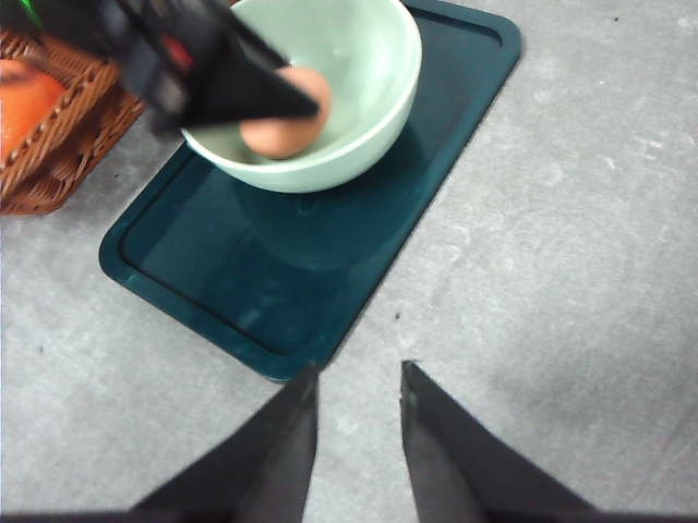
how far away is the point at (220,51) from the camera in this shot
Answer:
0.215 metres
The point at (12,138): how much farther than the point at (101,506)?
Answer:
0.043 metres
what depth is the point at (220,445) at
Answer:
0.085 metres
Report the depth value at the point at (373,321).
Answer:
0.257 metres
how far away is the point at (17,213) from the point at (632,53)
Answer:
0.387 metres
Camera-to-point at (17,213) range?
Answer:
0.304 metres
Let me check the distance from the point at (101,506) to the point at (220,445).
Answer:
0.205 metres
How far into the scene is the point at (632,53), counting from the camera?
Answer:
0.300 metres
